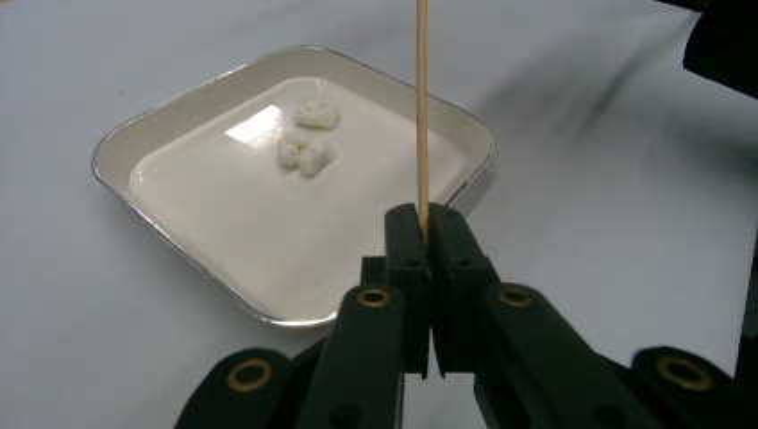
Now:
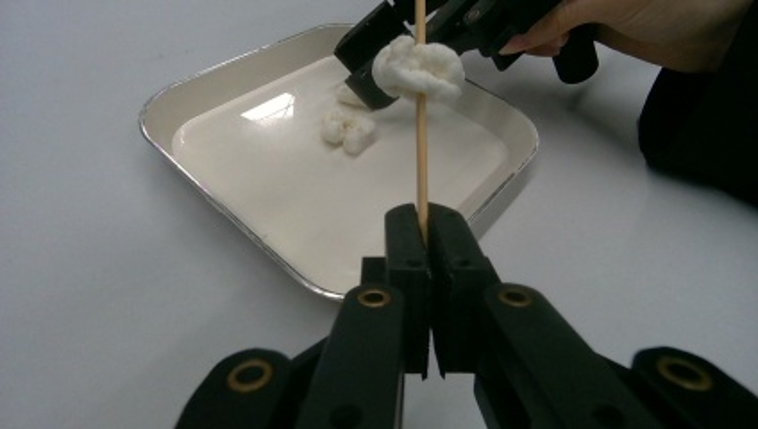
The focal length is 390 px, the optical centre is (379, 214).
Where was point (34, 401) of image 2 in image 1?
out of view
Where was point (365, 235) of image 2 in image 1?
[325, 259]
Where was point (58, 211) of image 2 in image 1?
[12, 260]
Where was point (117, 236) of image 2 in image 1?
[72, 280]
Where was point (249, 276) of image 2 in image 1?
[205, 309]
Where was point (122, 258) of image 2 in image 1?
[77, 302]
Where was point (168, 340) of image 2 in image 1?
[123, 382]
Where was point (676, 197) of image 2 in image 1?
[638, 190]
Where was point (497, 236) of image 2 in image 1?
hidden
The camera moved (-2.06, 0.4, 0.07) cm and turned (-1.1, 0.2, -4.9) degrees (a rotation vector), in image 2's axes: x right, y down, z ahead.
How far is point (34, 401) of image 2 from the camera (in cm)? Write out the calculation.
Same point in image 1: out of view, so can't triangulate
Estimated depth ≈ 11.6 cm
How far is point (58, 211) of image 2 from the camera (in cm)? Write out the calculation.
Same point in image 1: (12, 260)
Lens distortion: small
With the camera's turn undone = (12, 260) rotated by (1.1, -0.2, 4.9) degrees = (8, 221)
Shift in x = 8 − 58 = -50 px
Pixels from centre = 8 − 379 = -371 px
Depth = (focal length × move right − pixels from centre × move ahead) ÷ shift = (390 × (-2.06) − (-371) × 0.07) ÷ (-50) = (-803.4 − (-25.97)) ÷ (-50) = -777.43 ÷ (-50) = 15.5 cm
